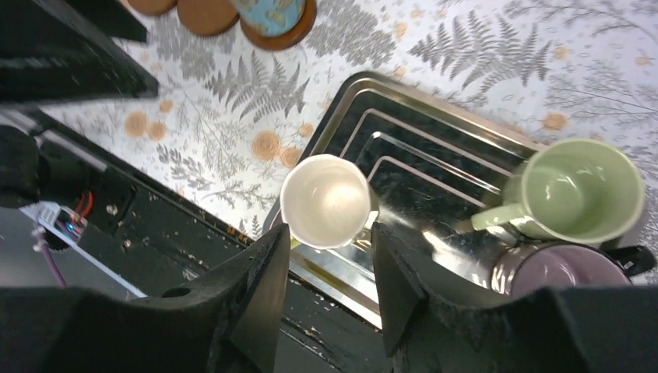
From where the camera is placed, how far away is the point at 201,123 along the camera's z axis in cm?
47.3

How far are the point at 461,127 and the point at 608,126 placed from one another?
0.149 meters

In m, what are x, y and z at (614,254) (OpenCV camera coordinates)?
(0.245, 0.058, 0.282)

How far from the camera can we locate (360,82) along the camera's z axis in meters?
0.417

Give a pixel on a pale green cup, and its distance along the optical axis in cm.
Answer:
(578, 190), 33.8 cm

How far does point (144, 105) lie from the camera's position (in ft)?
1.646

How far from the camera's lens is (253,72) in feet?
1.527

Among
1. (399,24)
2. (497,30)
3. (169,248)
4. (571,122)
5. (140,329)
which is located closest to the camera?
(140,329)

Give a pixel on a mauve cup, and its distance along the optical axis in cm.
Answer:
[555, 268], 28.0 cm

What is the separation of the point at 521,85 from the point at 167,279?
0.499m

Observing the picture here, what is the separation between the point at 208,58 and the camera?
487 mm

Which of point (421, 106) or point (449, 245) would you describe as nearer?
point (449, 245)

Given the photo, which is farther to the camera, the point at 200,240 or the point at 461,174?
the point at 200,240

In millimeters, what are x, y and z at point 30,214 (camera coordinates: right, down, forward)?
(-463, 43, 520)

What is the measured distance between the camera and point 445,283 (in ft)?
0.259

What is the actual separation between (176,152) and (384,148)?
11.45 inches

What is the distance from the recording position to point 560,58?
14.72 inches

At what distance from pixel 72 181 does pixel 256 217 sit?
10.62 inches

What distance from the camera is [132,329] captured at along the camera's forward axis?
4.1cm
